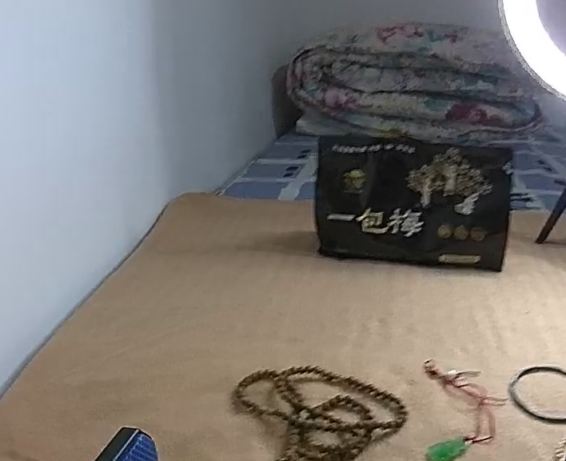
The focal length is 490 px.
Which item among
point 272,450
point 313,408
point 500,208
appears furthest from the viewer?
point 500,208

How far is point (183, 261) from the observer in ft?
2.017

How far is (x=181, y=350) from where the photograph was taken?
44.3cm

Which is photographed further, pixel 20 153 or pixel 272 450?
pixel 20 153

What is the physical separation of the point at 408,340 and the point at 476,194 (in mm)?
210

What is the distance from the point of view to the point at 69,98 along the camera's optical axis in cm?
51.5

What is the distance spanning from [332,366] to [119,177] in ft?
1.296

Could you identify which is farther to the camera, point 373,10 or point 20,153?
point 373,10

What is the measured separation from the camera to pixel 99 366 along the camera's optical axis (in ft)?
1.396

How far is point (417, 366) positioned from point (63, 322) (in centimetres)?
38.4

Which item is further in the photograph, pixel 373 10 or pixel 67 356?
pixel 373 10

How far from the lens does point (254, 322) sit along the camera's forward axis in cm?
47.8

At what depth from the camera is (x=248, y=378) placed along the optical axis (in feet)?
1.294

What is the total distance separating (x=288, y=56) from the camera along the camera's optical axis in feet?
4.809

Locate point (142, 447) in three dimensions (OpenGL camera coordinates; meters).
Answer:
(-0.033, -0.047, -0.099)

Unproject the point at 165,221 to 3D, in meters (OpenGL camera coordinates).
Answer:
(-0.176, 0.017, -0.729)

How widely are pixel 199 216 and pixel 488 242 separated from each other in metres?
0.420

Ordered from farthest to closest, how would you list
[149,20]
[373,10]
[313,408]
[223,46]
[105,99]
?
[373,10] > [223,46] > [149,20] > [105,99] > [313,408]

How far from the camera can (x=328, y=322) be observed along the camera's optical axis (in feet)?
1.542

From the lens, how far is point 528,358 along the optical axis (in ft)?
1.281

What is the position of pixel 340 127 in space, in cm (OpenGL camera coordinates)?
(15.4, 28.5, -133.5)

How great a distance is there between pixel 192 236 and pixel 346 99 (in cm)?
76.8

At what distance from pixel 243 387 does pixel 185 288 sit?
0.192 metres
